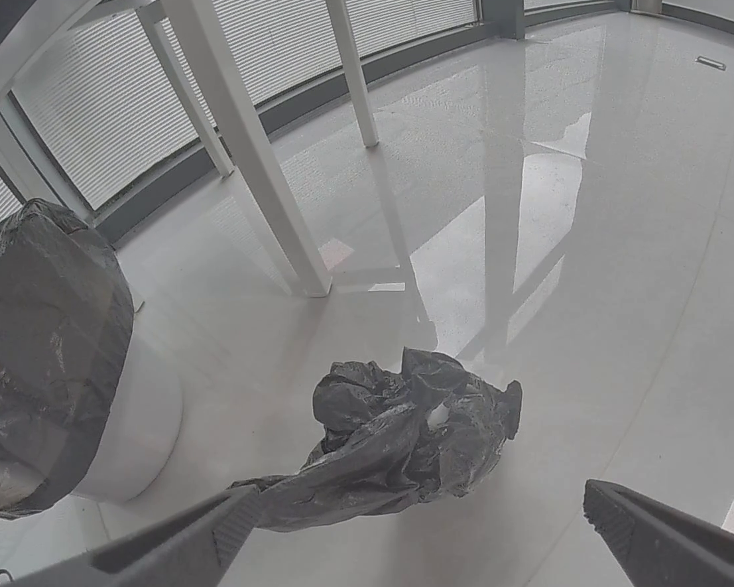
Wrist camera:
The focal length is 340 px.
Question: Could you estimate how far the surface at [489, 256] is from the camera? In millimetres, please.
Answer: About 375 millimetres

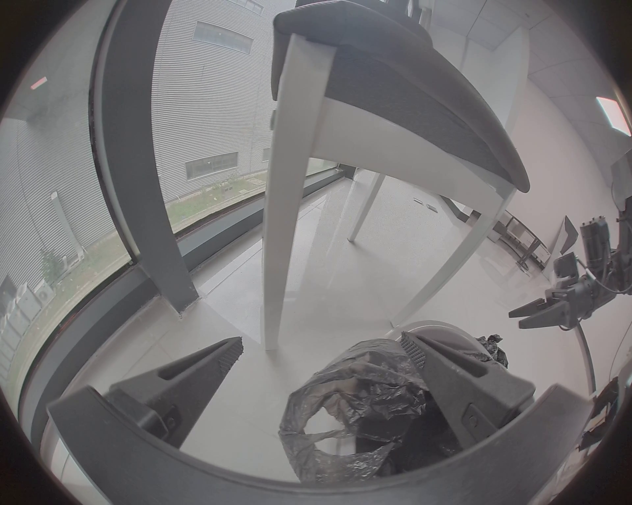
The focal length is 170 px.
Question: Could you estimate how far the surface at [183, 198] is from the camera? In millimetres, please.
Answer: About 369 millimetres

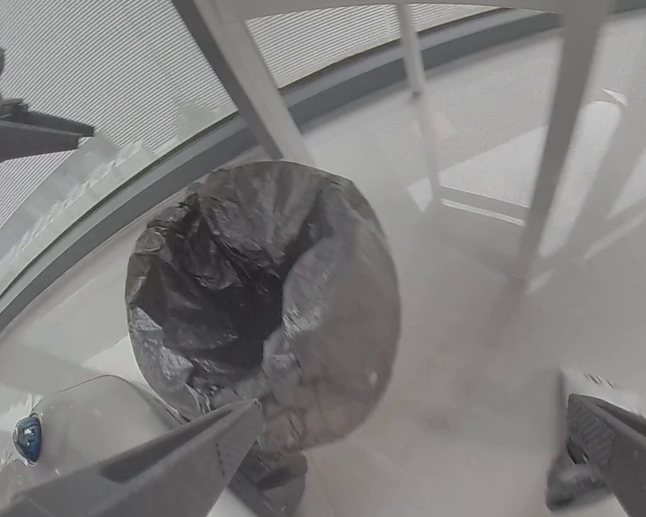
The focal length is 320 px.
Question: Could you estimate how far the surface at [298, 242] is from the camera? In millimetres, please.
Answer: About 276 millimetres

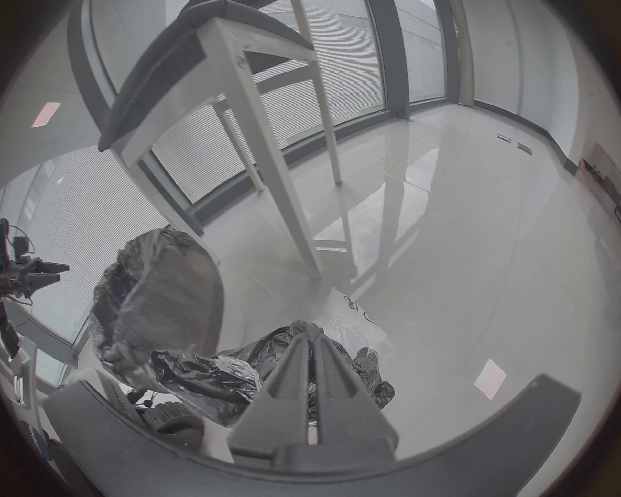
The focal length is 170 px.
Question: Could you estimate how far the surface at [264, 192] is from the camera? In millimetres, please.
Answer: About 657 millimetres

